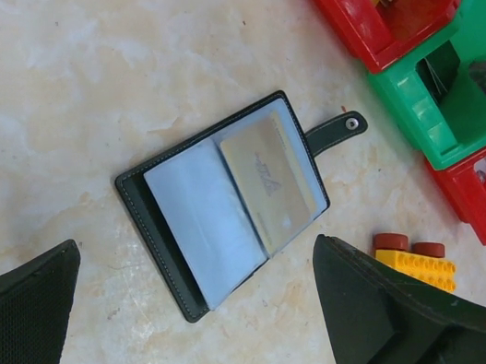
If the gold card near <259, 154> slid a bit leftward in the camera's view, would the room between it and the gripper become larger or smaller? smaller
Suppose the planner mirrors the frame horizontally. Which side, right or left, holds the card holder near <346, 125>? left
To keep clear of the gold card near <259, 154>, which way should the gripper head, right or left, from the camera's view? left
